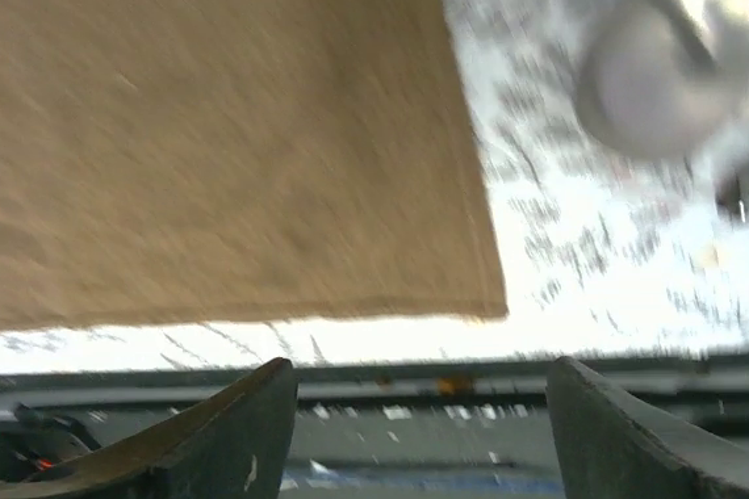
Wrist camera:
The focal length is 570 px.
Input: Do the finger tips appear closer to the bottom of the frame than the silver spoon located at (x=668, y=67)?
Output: Yes.
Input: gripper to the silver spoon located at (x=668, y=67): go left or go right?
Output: Right.
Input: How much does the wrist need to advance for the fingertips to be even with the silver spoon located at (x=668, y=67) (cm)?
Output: 6.7cm.
